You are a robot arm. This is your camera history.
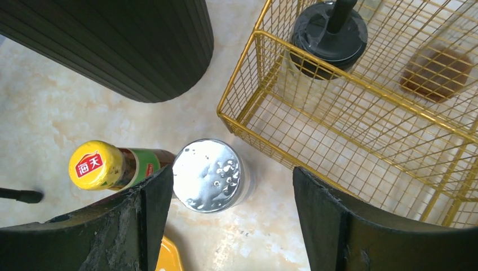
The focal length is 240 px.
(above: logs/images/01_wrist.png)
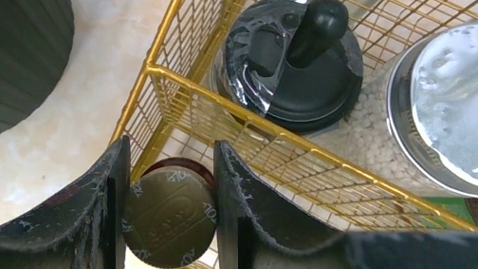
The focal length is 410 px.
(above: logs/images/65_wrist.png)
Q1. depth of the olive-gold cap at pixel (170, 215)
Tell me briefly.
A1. About 11.7 cm.

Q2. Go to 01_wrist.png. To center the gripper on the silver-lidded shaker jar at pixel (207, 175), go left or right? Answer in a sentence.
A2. Pretty sure it's left.

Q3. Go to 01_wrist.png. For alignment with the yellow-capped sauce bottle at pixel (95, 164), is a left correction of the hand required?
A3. Yes

